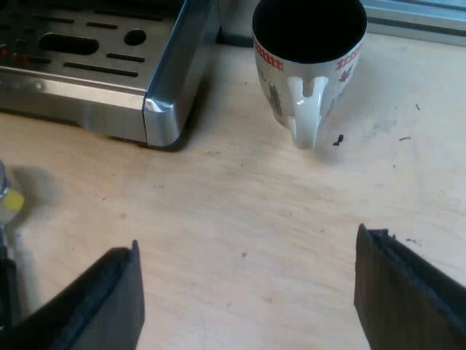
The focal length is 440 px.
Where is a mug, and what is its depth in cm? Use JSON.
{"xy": [309, 63], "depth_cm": 29.8}
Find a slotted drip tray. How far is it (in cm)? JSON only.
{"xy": [87, 51], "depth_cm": 38.9}
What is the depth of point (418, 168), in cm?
37.0
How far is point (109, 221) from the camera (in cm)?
36.4
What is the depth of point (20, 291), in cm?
34.0
